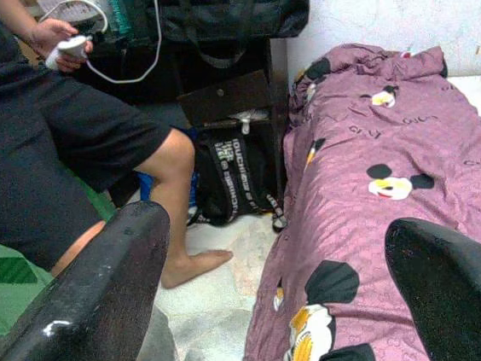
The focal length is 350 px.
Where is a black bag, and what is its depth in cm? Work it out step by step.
Pixel: (194, 21)
Opposite edges: (163, 34), (297, 34)
Apparent span = 297 − 163 = 134 px
Physical span ≈ 37.3 cm
Distance = focal length × physical span ÷ apparent span = 350 × 37.3 ÷ 134 = 97.4 cm
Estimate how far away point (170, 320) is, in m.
1.024
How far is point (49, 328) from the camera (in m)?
0.054
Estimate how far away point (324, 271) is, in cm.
56.8
